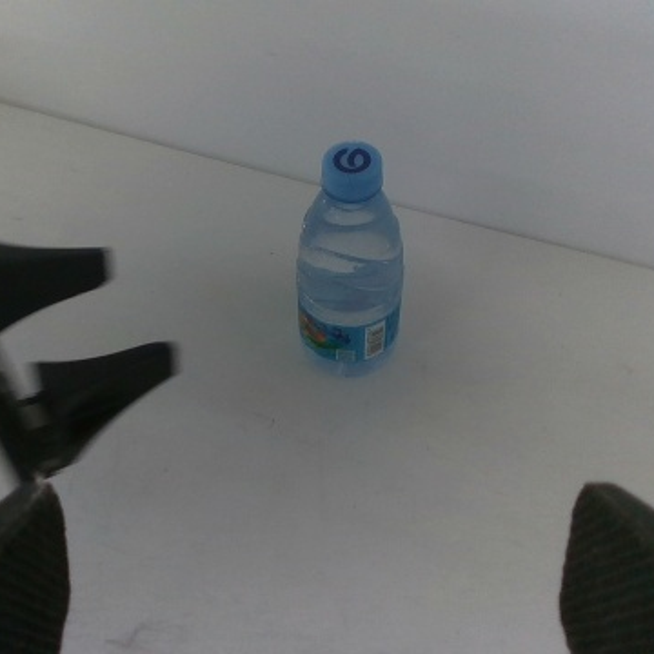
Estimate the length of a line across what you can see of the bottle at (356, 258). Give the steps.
True span ≈ 5.8 cm
Endpoints: (298, 258), (402, 258)
Span in the image = 402 − 298 = 104 px
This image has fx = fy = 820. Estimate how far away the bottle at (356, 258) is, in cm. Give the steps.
Distance from the camera = focal length × true span ÷ span in the image = 820 × 5.8 ÷ 104 = 45.7 cm
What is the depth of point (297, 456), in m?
0.508
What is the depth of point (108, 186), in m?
0.661
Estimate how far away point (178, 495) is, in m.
0.498
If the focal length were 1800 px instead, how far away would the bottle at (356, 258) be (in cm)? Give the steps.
Distance from the camera = focal length × true span ÷ span in the image = 1800 × 5.8 ÷ 104 = 100.4 cm
